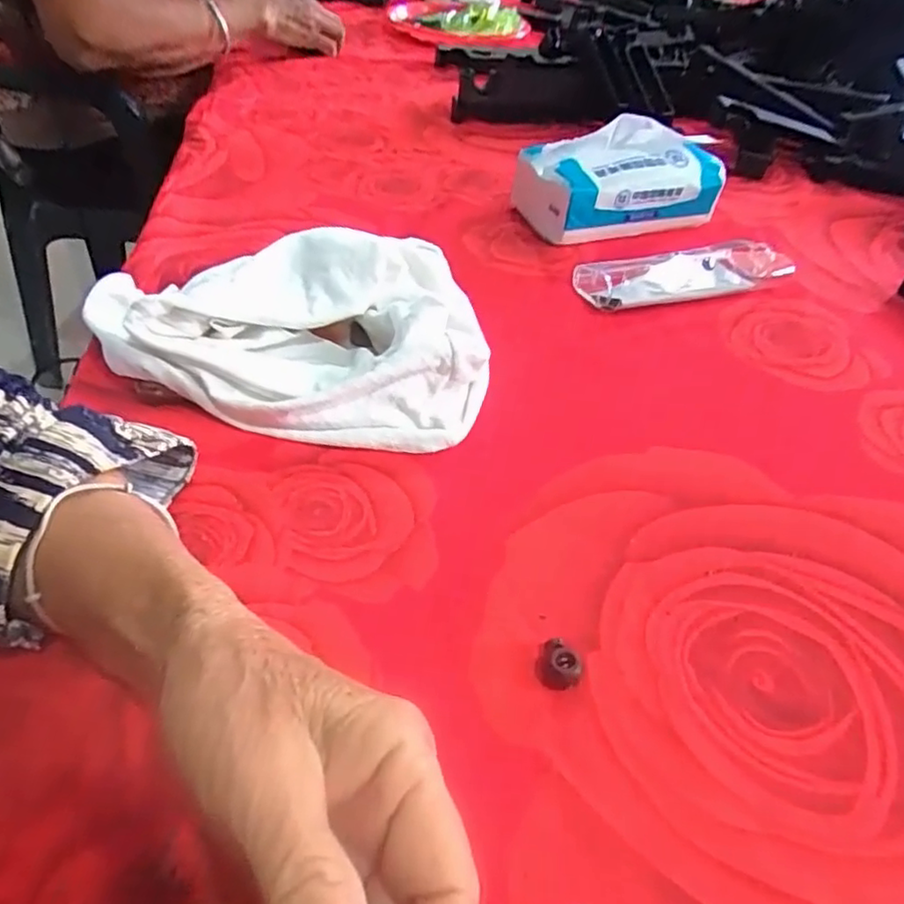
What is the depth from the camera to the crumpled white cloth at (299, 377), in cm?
37.7
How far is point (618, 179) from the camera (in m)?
0.508
